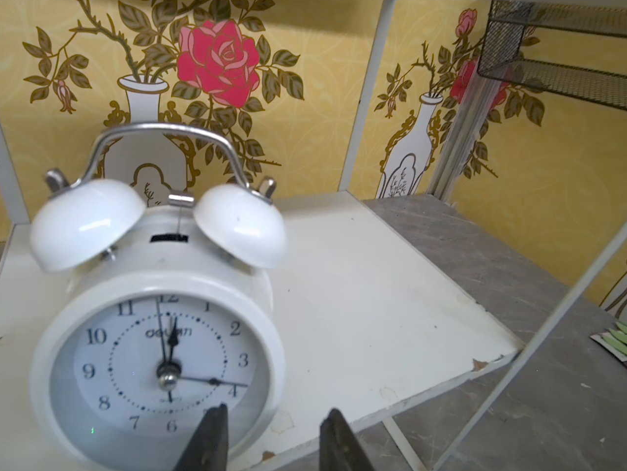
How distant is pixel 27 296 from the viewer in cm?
16.4

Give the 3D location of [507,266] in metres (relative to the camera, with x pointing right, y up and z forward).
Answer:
(0.327, -0.051, 0.619)

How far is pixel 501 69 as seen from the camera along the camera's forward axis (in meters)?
0.705

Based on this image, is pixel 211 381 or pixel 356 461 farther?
pixel 211 381

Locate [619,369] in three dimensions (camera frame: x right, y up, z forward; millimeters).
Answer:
(379, -158, 472)

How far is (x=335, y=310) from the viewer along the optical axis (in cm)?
20.9

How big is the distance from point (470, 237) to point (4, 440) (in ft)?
2.330

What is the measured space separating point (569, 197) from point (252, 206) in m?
0.732

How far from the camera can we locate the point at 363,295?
226mm

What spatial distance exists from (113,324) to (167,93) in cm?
45.0

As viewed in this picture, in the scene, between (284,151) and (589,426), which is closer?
(589,426)

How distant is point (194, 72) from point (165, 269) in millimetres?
462

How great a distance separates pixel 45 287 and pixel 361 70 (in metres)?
0.581

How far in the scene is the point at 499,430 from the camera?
359 millimetres

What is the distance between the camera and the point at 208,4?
43.1cm

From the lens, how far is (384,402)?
0.548 ft

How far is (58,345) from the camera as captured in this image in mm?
77

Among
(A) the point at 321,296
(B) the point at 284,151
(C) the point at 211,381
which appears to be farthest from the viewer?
(B) the point at 284,151

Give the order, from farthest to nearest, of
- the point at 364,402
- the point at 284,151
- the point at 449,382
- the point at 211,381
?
the point at 284,151 > the point at 449,382 > the point at 364,402 > the point at 211,381

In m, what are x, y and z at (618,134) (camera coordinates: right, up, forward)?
(0.481, 0.151, 0.603)

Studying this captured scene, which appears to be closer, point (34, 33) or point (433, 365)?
point (433, 365)

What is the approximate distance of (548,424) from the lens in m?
0.379

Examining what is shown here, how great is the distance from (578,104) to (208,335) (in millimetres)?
762
